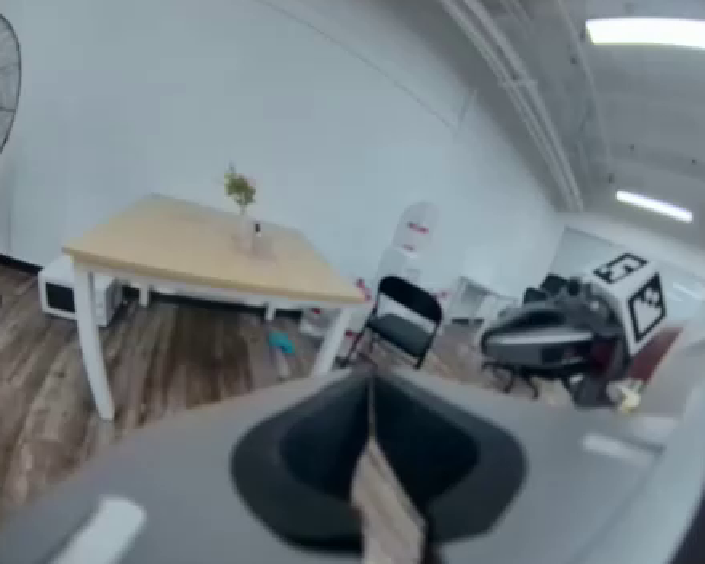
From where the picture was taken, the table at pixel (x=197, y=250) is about 0.8 metres away.
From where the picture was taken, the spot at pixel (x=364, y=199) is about 1.9 metres away.
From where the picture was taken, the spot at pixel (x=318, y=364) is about 1.1 metres away.
